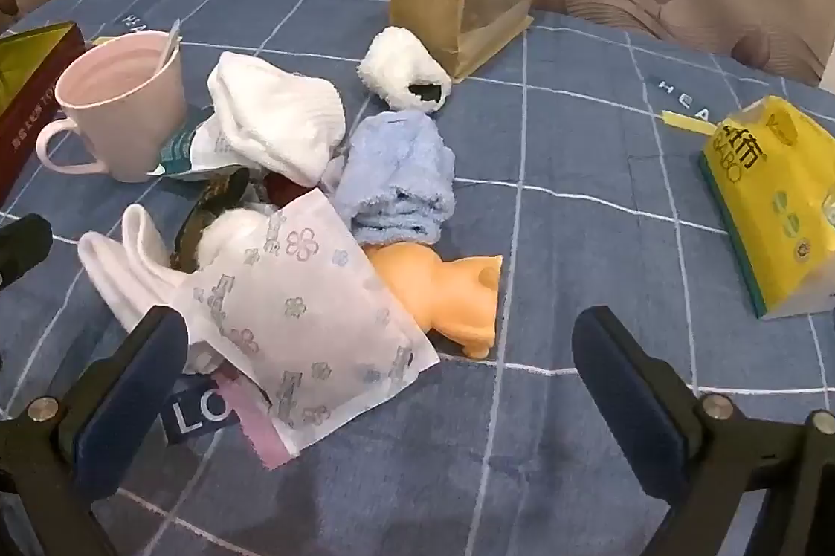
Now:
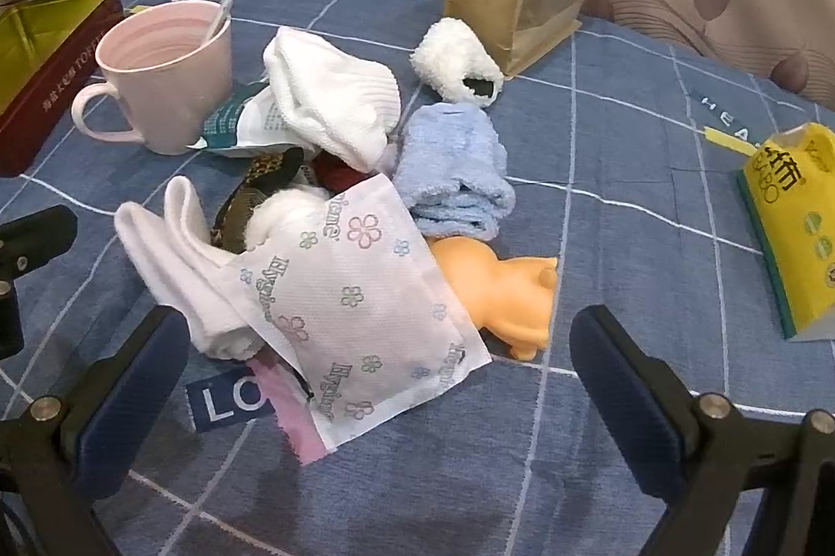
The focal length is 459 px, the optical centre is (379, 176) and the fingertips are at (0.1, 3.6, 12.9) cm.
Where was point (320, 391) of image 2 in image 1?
[277, 399]
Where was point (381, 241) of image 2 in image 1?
[320, 253]
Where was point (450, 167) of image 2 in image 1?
[390, 176]
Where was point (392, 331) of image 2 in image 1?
[339, 338]
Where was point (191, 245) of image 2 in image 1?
[148, 269]
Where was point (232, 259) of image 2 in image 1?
[185, 279]
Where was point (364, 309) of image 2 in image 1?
[308, 318]
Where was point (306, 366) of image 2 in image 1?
[262, 375]
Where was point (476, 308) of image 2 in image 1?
[421, 310]
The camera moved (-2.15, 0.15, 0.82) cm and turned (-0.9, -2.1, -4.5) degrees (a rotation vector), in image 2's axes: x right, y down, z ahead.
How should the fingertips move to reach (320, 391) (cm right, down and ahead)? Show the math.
In image 1: (277, 399)
Lens distortion: too large to triangulate
Depth by eye ~ 17.6 cm
Right of the camera ~ -2.5 cm
Down from the camera ~ 9.0 cm
From the fingertips = (right, down, depth) - fingertips = (-2.5, 9.0, 17.6) - (0.1, 3.6, 12.9) = (-2.6, 5.4, 4.7) cm
Between the fingers? no
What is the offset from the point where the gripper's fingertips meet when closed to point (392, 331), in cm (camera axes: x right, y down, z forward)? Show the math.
In image 1: (339, 338)
Lens distortion: too large to triangulate
Depth by eye ~ 17.7 cm
Right of the camera ~ 0.5 cm
Down from the camera ~ 6.3 cm
From the fingertips = (right, down, depth) - fingertips = (0.5, 6.3, 17.7) - (0.1, 3.6, 12.9) = (0.4, 2.7, 4.8) cm
Between the fingers? no
